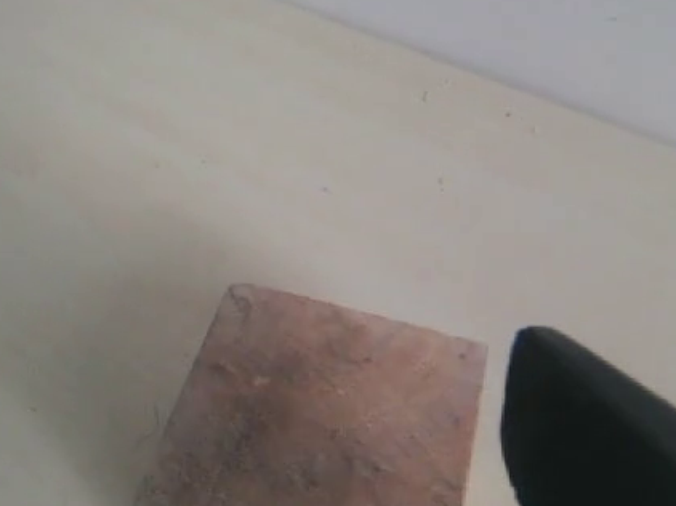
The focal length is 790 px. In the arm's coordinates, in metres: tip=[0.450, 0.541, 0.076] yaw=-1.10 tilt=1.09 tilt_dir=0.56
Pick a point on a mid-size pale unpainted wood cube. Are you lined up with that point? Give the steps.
Mid-size pale unpainted wood cube: pixel (313, 436)
Where the gripper would land if lowered straight down: (257, 478)
Gap right in the picture ≈ 0.011 m
Gap up in the picture ≈ 0.008 m
Picture right, in the arm's axes = (cos(yaw), sin(yaw)) = (cos(-1.10), sin(-1.10)) = (0.454, -0.891)
Picture up, in the arm's axes = (-sin(yaw), cos(yaw)) = (0.891, 0.454)
Move = gap right × picture right + gap up × picture up = 0.011 × (0.454, -0.891) + 0.008 × (0.891, 0.454) = (0.012, -0.006) m
Target = tip + move = (0.450, 0.541) + (0.012, -0.006) = (0.462, 0.535) m
Distance to move = √(0.012² + (-0.006)²) = 0.013 m
Lined up (within 0.02 m)? 0.013 < 0.02, so yes
